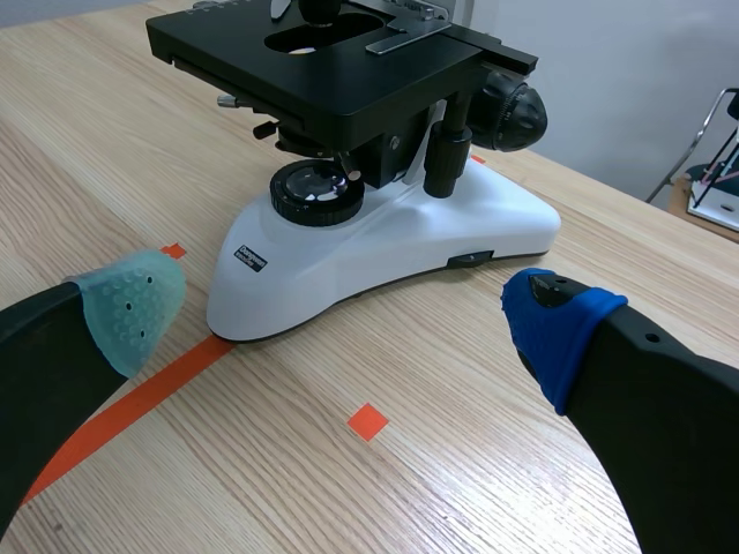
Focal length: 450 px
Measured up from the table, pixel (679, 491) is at 20.3 cm.
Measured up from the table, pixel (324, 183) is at 9.2 cm.
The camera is 27.2 cm above the table.
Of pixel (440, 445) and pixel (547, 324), pixel (440, 445) is lower.
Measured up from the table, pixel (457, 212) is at 6.0 cm.
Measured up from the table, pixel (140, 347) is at 18.0 cm.
